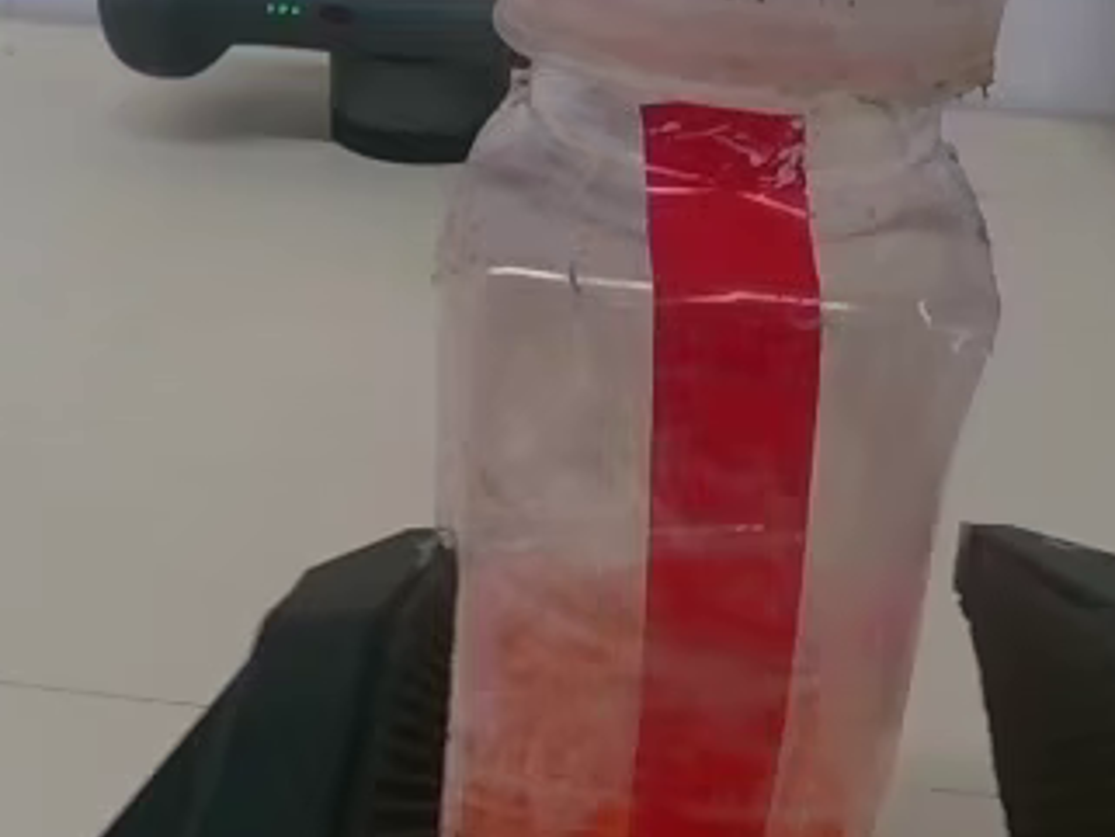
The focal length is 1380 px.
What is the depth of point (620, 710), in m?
0.106
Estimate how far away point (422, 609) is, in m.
0.097
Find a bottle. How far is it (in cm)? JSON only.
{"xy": [724, 300], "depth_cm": 8.9}
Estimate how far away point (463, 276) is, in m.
0.094
